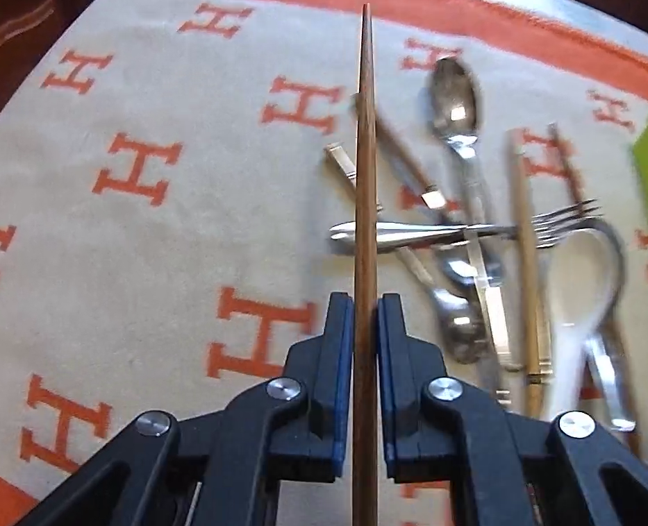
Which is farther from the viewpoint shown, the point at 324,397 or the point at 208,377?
the point at 208,377

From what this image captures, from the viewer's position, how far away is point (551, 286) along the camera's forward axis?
204 millimetres

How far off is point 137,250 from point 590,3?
1.035 m

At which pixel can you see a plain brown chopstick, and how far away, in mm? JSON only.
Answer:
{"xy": [365, 171], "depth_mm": 146}

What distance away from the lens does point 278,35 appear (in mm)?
284

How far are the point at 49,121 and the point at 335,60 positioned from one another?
0.673 ft

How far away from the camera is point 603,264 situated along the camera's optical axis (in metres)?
0.197

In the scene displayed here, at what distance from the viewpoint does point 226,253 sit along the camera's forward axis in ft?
0.673

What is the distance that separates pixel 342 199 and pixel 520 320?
0.375ft

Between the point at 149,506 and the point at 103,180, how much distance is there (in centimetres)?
20.3

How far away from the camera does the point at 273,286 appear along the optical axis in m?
0.201

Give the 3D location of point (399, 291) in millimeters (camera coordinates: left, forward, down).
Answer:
(-36, 206, 14)

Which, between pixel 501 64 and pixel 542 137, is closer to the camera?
pixel 542 137

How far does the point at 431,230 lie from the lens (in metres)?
0.216

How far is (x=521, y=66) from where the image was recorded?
0.302 meters

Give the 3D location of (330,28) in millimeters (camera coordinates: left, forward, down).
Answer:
(-3, 293, -179)

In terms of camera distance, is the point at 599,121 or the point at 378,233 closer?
the point at 378,233

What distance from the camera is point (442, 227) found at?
0.217 meters
